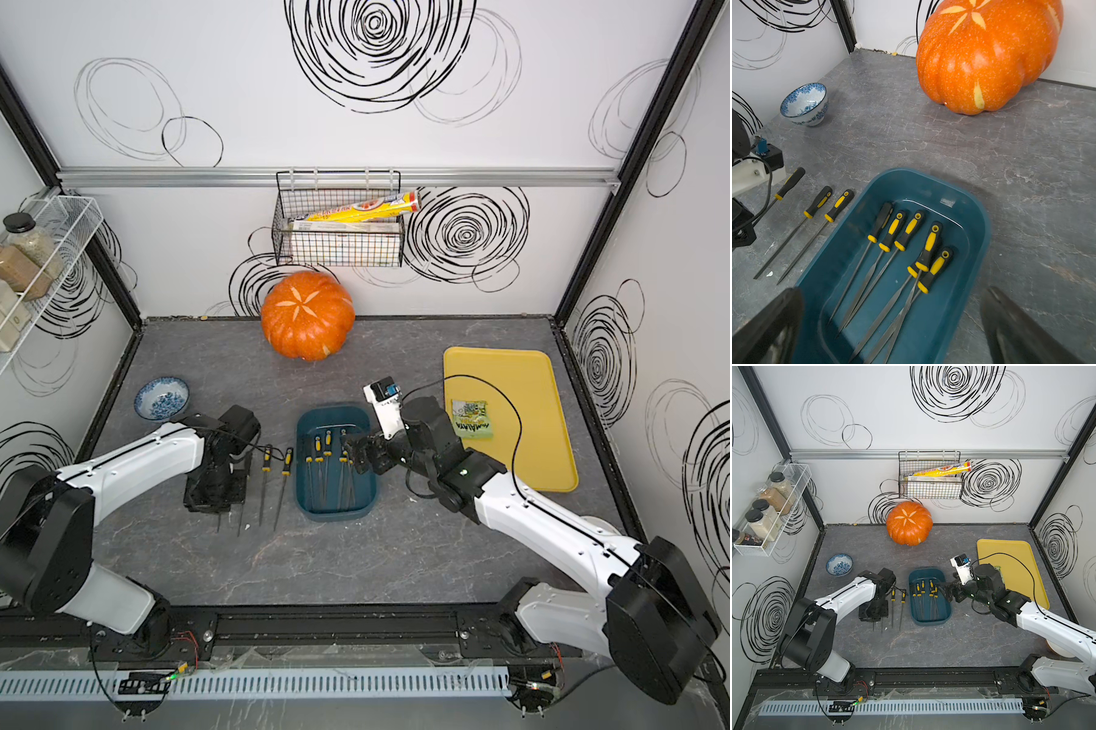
- left or right to line up w/ the teal storage box near (975, 226)?
[A] left
[B] right
- [B]
- how far ahead along the gripper direction is the teal storage box near (975, 226)
[A] 27.0 cm
[B] 50.6 cm
[C] 14.4 cm
[D] 95.0 cm
- [C]
